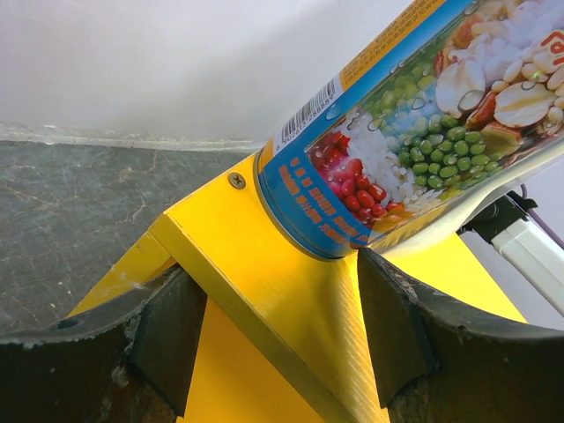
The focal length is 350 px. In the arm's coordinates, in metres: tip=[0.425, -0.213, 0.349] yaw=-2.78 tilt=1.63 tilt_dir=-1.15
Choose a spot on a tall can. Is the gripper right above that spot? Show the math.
Tall can: pixel (388, 141)
Going straight down, the gripper lands at: (282, 255)
Error right in the picture ≈ -0.011 m (measured in the arm's xy plane; from this camera angle, the point appears right of the landing spot)
Error up in the picture ≈ 0.001 m
Picture right, in the arm's axes = (cos(yaw), sin(yaw)) = (cos(-2.78), sin(-2.78)) = (-0.935, -0.354)
Picture up, in the arm's axes = (-sin(yaw), cos(yaw)) = (0.354, -0.935)
Move = error right * picture right + error up * picture up = -0.011 * (-0.935, -0.354) + 0.001 * (0.354, -0.935) = (0.011, 0.003) m
Target = tip + move = (0.425, -0.213) + (0.011, 0.003) = (0.436, -0.210) m
Length of the move = sqrt(0.011^2 + 0.003^2) = 0.011 m
Lined up (within 0.02 m)? 0.011 < 0.02, so yes
